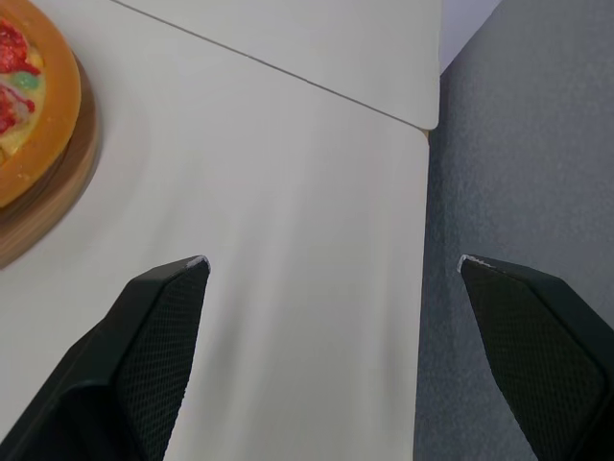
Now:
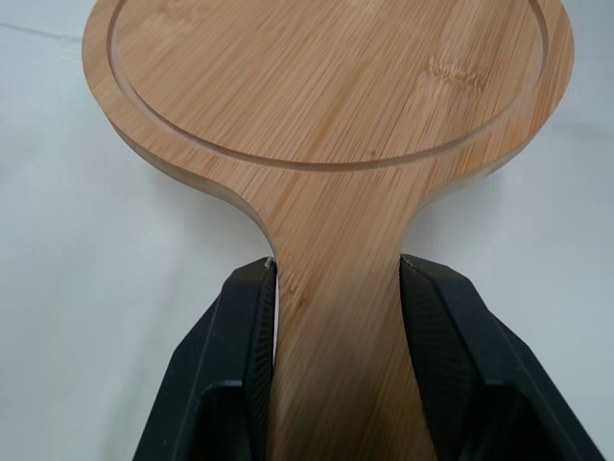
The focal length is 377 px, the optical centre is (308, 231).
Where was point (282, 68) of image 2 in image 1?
out of view
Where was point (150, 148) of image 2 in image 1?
out of view
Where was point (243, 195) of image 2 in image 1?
out of view
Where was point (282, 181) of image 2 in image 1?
out of view
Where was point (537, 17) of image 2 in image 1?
out of view
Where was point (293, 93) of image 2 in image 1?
out of view
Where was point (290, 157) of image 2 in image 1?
out of view
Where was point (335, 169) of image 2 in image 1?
out of view
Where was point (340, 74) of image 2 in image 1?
out of view
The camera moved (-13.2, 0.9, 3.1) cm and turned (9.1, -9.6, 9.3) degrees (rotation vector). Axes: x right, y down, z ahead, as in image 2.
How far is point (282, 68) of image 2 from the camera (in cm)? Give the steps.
Same point in image 1: out of view, so can't triangulate
Estimated depth ≈ 13.0 cm
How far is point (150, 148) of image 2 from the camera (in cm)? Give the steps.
Same point in image 1: out of view, so can't triangulate
Estimated depth ≈ 11.5 cm
